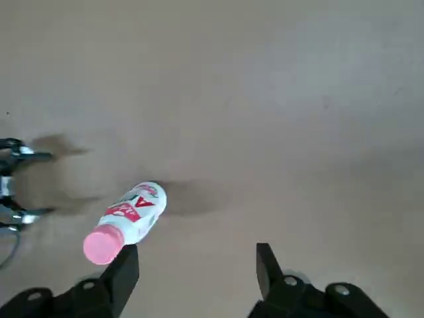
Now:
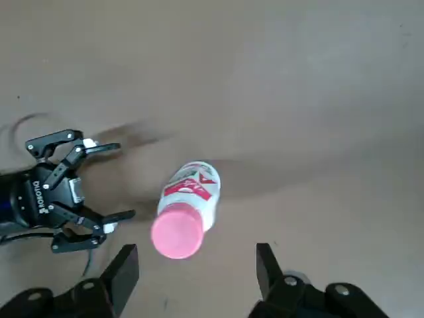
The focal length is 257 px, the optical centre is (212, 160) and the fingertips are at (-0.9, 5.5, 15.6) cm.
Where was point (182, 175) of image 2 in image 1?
[126, 196]
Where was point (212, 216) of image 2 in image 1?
[139, 232]
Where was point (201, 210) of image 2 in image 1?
[124, 230]
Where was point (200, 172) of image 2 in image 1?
[141, 195]
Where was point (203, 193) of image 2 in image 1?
[133, 216]
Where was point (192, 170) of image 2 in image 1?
[135, 194]
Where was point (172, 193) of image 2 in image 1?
[108, 214]
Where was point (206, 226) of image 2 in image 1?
[127, 242]
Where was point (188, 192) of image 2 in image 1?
[119, 215]
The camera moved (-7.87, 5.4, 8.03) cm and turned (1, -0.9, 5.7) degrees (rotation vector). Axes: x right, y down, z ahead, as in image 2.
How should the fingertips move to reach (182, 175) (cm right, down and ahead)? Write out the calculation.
Match in image 1: (126, 196)
Lens distortion: small
Corrected for the turn = (126, 196) rotated by (-1, 0.9, -5.7) degrees = (134, 209)
Parallax in x = 134 - 182 = -48 px
Pixels from centre = 134 - 212 = -78 px
Depth = (focal length * move right - pixels from centre * move ahead) / parallax = (257 * (-7.87) - (-78) * 8.03) / (-48) = (-2022.59 - (-626.34)) / (-48) = -1396.25 / (-48) = 29.1 cm
Right of the camera = (x - centre x) * depth / focal length = (182 - 212) * 29.1 / 257 = -3.4 cm
Down from the camera = (y - centre y) * depth / focal length = (175 - 160) * 29.1 / 257 = 1.7 cm
From the fingertips = (right, down, depth) - fingertips = (-3.4, 1.7, 29.1) - (-0.9, 5.5, 15.6) = (-2.5, -3.8, 13.5) cm
Between the fingers? no
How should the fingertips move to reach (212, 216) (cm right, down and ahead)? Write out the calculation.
Match in image 1: (139, 232)
Lens distortion: small
Corrected for the turn = (139, 232) rotated by (-1, 0.9, -5.7) degrees = (151, 243)
Parallax in x = 151 - 212 = -61 px
Pixels from centre = 151 - 212 = -61 px
Depth = (focal length * move right - pixels from centre * move ahead) / parallax = (257 * (-7.87) - (-61) * 8.03) / (-61) = (-2022.59 - (-489.83)) / (-61) = -1532.76 / (-61) = 25.1 cm
Right of the camera = (x - centre x) * depth / focal length = (212 - 212) * 25.1 / 257 = 0.0 cm
Down from the camera = (y - centre y) * depth / focal length = (216 - 160) * 25.1 / 257 = 5.5 cm
From the fingertips = (right, down, depth) - fingertips = (0.0, 5.5, 25.1) - (-0.9, 5.5, 15.6) = (0.9, 0.0, 9.5) cm
Between the fingers? no
